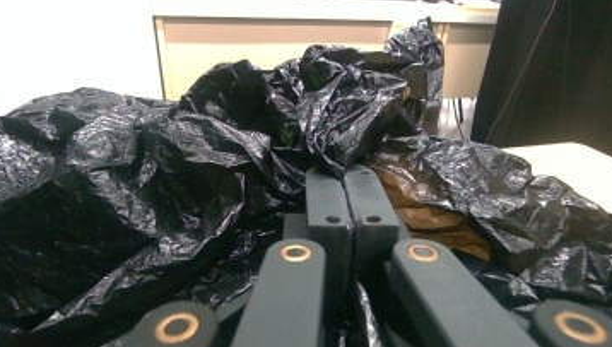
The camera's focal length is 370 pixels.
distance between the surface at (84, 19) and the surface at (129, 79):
0.23 m
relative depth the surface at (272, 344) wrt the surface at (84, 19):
-1.16 m
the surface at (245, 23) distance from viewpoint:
1.36 m
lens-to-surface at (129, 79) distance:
1.34 m
